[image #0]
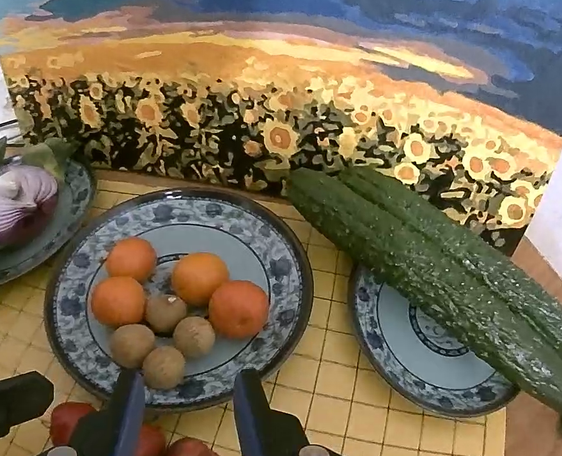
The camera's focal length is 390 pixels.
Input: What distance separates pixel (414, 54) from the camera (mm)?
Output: 235
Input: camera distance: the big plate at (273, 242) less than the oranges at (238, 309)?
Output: no
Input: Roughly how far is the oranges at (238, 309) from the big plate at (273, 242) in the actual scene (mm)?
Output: 75
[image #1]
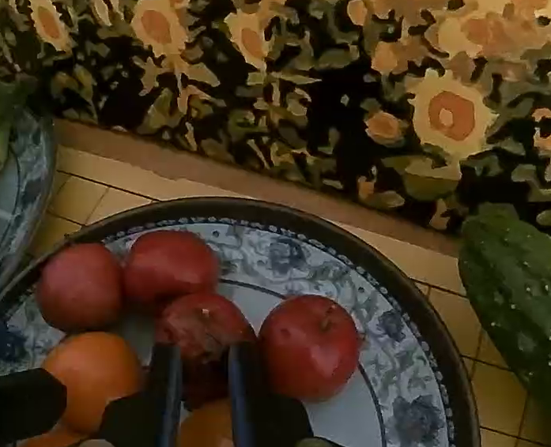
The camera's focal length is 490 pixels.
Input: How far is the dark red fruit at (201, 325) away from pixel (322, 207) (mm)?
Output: 89
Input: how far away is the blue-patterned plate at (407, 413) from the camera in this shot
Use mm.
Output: 140
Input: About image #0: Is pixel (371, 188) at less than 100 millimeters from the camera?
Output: no
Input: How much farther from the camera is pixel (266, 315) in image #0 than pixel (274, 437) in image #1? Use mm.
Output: 137
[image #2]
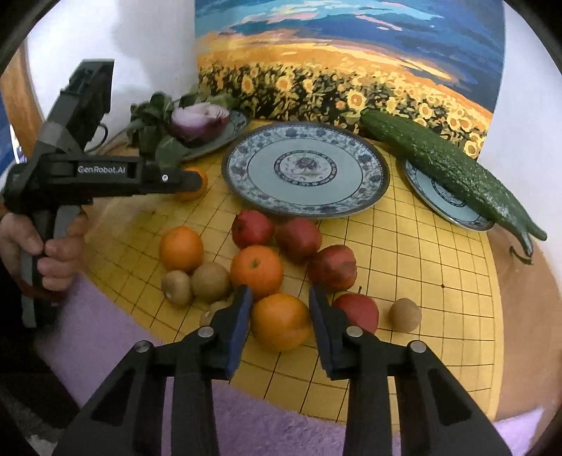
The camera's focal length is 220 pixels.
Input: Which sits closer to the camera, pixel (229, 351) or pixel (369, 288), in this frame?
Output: pixel (229, 351)
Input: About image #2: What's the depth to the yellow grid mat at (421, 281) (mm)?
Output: 146
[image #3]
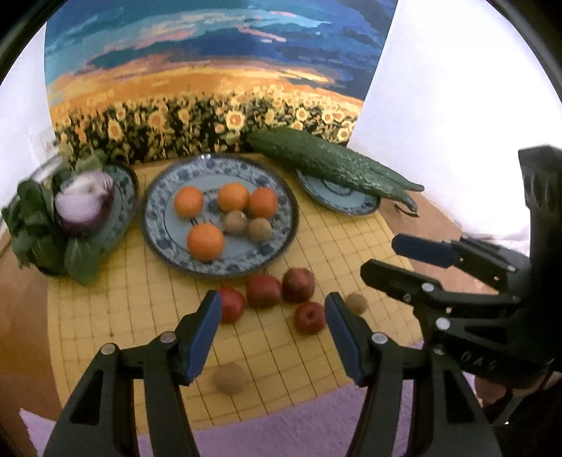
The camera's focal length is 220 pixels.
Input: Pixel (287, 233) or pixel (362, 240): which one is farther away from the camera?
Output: pixel (362, 240)
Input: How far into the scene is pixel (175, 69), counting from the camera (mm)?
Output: 179
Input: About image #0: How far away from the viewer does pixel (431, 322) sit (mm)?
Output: 249
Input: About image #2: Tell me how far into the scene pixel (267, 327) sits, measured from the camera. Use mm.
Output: 106
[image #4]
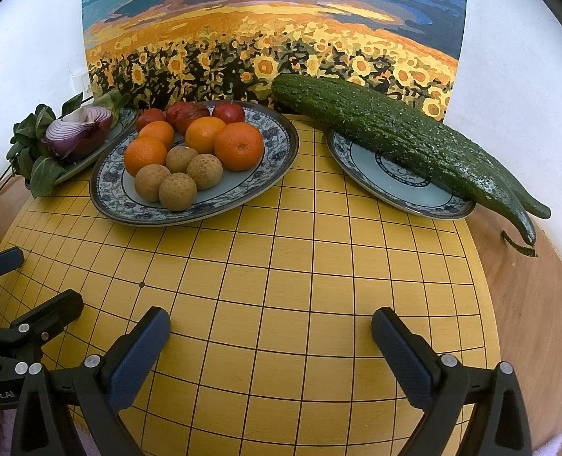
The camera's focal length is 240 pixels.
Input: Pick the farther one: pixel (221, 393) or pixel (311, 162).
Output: pixel (311, 162)
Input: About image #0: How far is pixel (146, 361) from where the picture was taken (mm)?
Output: 195
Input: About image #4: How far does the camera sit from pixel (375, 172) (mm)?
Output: 182
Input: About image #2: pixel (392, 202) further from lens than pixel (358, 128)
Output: no
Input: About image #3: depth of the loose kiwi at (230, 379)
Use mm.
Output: 136
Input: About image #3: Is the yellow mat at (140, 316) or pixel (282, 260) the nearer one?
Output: yellow mat at (140, 316)
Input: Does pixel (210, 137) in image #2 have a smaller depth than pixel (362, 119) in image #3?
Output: yes
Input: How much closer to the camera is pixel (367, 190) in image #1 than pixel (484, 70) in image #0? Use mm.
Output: 36
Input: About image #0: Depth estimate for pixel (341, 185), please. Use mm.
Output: 256
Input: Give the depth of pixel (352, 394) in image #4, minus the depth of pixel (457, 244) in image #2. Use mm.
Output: -77
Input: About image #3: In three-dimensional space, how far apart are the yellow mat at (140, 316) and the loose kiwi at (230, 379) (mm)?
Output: 98
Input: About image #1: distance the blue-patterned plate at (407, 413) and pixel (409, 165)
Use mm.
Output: 86
